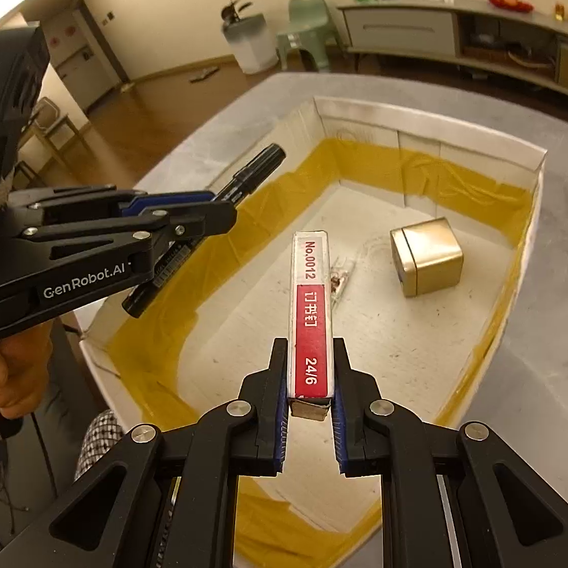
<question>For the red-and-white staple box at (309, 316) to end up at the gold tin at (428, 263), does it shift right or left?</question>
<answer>Right.</answer>
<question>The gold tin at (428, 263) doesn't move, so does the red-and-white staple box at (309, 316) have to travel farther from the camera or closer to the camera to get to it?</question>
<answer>Farther.</answer>
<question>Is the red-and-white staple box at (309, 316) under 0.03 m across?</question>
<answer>Yes.</answer>
